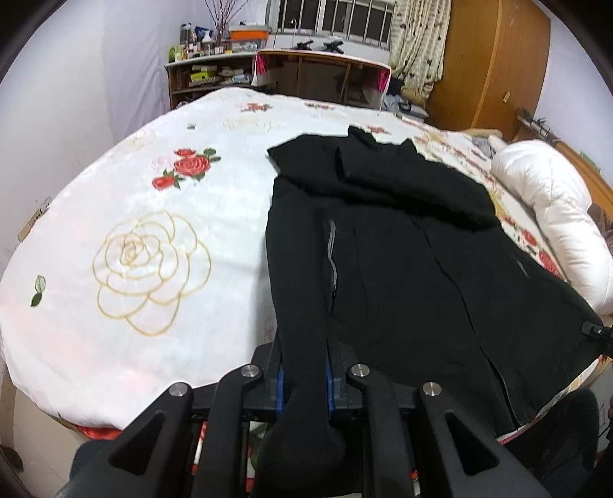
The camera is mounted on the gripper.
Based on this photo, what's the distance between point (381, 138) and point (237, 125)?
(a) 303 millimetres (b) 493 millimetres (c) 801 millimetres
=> (b)
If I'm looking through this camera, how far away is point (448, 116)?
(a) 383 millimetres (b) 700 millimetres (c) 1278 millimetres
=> (c)
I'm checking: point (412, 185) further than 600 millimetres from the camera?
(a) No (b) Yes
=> (a)
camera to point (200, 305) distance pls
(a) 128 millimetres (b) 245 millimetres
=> (b)
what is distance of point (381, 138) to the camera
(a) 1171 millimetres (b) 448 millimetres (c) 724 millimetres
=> (c)
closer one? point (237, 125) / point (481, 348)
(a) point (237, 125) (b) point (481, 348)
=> (b)
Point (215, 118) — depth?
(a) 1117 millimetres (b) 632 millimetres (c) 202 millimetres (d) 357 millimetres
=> (b)
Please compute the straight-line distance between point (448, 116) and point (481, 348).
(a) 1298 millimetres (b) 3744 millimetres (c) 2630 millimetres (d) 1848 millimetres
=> (d)
